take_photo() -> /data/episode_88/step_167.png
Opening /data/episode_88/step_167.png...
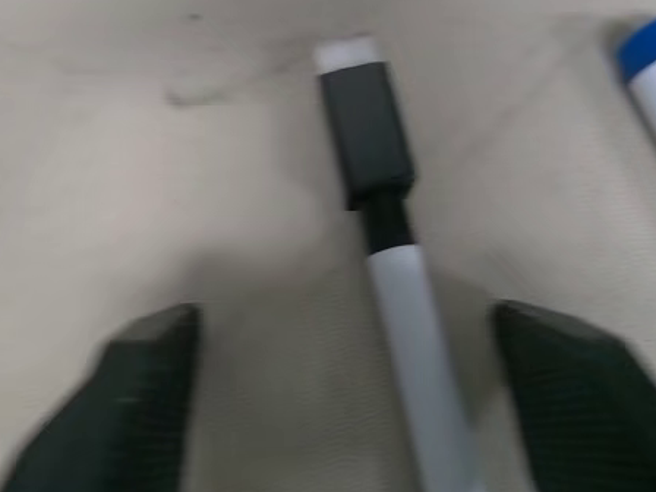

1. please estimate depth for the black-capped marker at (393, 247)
97mm.
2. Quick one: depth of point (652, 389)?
71mm.
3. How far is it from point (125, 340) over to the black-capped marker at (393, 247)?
45mm.
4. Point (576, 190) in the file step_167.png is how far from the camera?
108mm.
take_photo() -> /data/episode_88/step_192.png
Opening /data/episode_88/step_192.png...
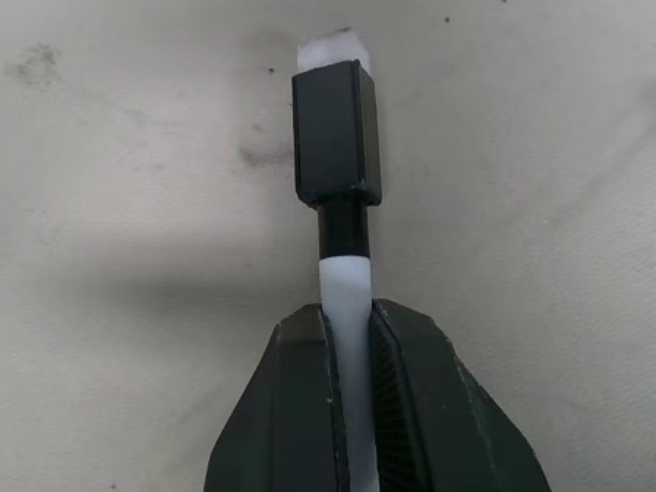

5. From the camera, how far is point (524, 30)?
115mm.
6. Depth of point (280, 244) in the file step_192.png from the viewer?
110mm.
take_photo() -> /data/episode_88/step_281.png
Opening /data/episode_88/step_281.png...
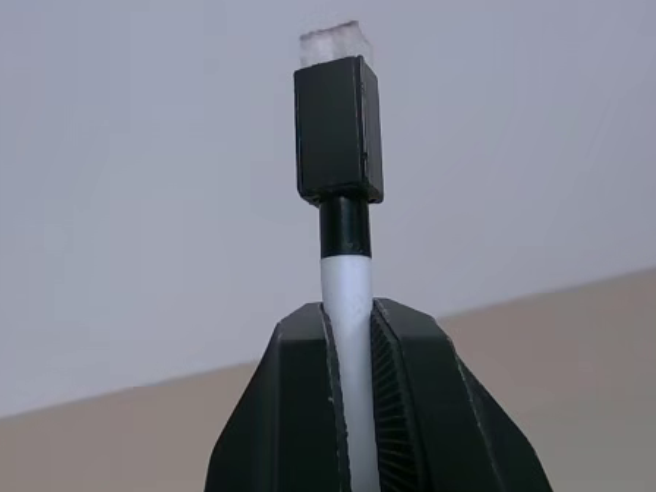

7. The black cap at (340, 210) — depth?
102mm.
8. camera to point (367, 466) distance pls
85mm.
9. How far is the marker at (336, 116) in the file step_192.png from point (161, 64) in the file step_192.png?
47mm.
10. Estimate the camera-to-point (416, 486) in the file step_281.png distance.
60mm.
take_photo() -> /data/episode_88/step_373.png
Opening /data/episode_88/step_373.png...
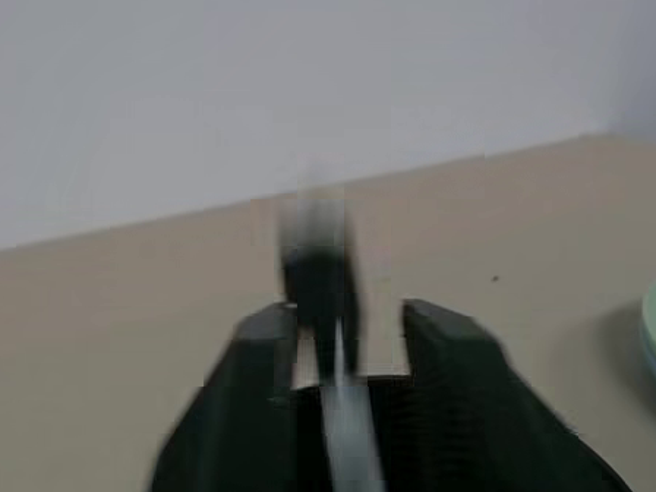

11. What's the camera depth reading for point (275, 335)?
83mm.
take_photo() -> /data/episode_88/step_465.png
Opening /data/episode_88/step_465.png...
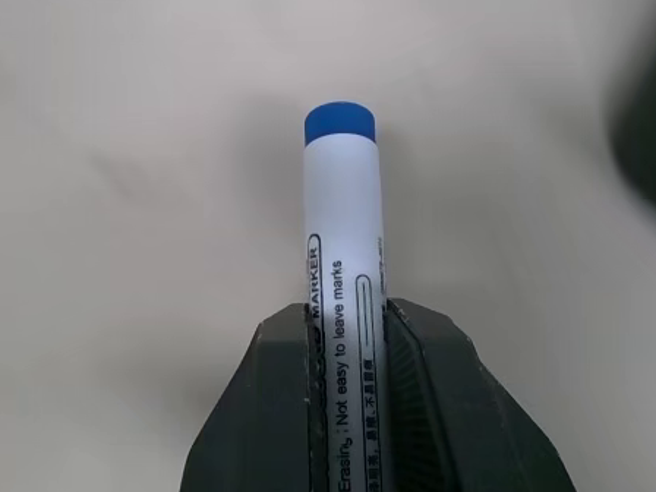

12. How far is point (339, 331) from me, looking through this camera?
91mm.
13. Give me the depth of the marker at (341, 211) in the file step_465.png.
99mm.
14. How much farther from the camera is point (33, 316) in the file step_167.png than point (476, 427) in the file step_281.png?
37mm.
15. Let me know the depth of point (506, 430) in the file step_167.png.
97mm.
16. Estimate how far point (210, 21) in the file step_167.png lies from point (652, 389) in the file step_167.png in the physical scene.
101mm.
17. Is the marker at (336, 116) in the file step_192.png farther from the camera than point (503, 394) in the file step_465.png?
Yes.
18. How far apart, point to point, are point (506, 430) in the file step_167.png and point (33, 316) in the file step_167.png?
86mm.
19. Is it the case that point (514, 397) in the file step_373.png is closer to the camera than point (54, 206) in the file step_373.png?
Yes.
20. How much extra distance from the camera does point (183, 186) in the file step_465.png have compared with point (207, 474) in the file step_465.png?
56mm.
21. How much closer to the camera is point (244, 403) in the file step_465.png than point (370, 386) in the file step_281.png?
22mm.
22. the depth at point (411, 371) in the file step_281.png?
71mm.
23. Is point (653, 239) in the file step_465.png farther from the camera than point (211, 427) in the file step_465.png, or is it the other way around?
Point (653, 239) in the file step_465.png.
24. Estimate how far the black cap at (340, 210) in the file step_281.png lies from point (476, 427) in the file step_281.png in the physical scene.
48mm.
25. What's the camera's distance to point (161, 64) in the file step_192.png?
123mm.
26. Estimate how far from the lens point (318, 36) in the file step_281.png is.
115mm.
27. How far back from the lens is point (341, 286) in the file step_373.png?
101mm.
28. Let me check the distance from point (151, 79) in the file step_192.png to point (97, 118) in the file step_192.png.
14mm.
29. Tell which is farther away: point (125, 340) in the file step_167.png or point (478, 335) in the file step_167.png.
Point (478, 335) in the file step_167.png.
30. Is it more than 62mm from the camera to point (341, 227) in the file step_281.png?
Yes.
